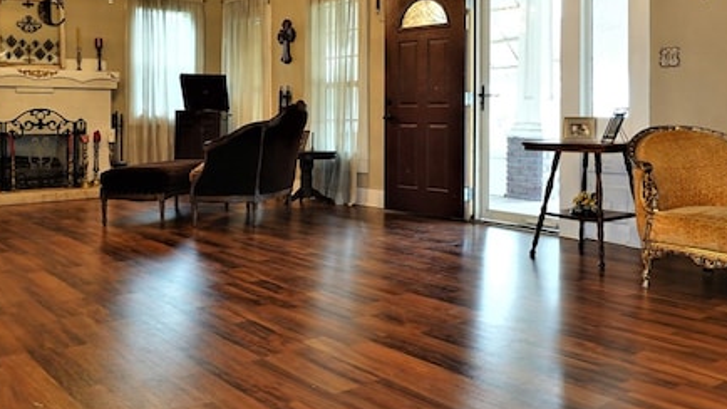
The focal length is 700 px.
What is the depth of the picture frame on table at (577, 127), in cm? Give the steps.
Edges: (561, 129), (597, 128)
Real span ≈ 24.2 cm
Span in the image = sqrt((597 - 561)^2 + (129 - 128)^2) = 36 px
Distance = focal length * real span / span in the image = 700 * 24.2 / 36 = 470.6 cm
